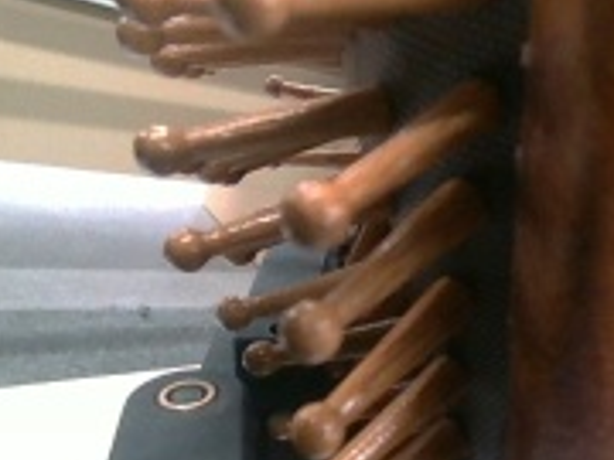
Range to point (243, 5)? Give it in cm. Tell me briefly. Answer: 5.3 cm, roughly.
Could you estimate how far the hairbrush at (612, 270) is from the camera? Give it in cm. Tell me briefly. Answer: Maybe 5.4 cm.
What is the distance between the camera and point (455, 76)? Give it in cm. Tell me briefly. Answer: Point (455, 76) sits about 6.5 cm away.
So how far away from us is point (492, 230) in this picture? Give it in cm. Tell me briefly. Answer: Roughly 6.6 cm.
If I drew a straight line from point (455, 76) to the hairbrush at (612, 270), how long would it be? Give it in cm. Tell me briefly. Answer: approx 2.2 cm
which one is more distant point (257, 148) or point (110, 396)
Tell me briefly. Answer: Point (110, 396) is farther.
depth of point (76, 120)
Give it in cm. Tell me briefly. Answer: Somewhere near 155.8 cm.
